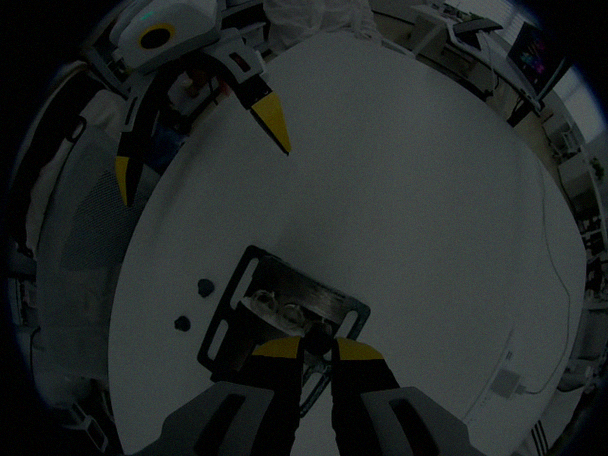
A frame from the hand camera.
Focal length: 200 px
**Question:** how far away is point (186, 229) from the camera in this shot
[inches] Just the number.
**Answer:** 7.9

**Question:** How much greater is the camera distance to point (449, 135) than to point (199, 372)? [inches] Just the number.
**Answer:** 1.9

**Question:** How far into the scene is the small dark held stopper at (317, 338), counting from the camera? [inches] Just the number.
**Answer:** 4.6

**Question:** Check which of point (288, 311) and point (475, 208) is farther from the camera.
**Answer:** point (475, 208)

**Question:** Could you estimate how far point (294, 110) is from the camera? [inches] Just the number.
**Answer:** 8.9

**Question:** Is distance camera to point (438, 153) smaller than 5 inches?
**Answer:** No

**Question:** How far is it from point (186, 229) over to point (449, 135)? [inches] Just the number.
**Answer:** 15.2

